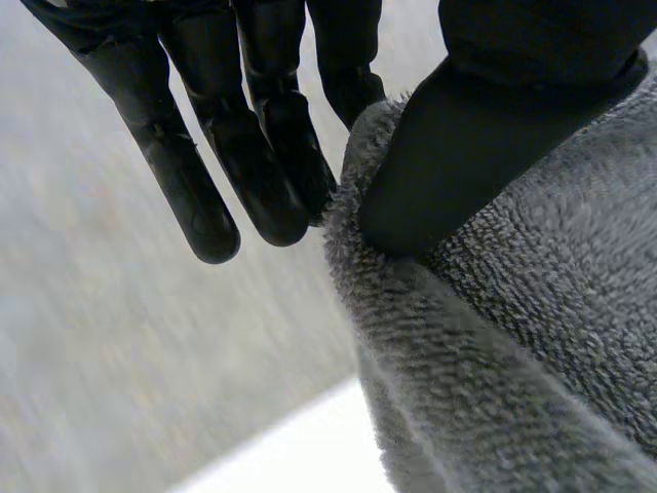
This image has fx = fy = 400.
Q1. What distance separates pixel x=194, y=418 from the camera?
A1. 600 millimetres

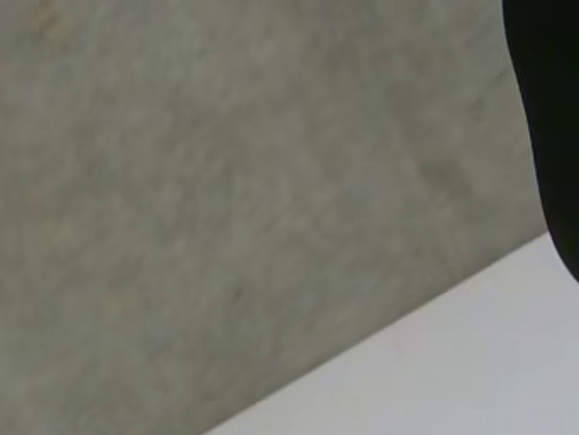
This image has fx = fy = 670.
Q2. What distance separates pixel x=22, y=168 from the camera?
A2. 579 millimetres

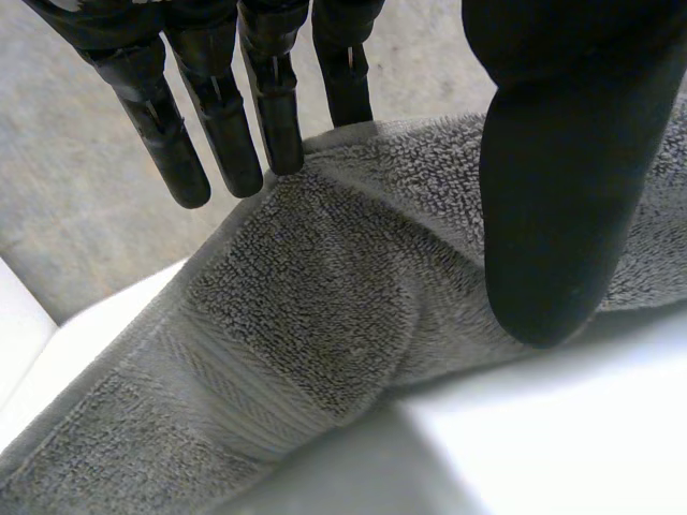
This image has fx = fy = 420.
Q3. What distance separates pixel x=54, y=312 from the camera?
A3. 661 millimetres

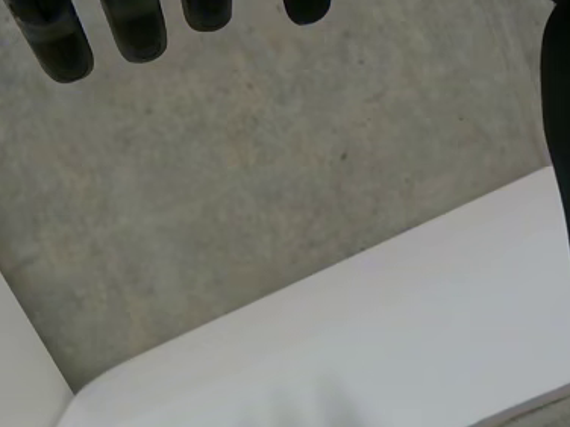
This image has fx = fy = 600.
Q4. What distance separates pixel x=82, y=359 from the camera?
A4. 625 millimetres

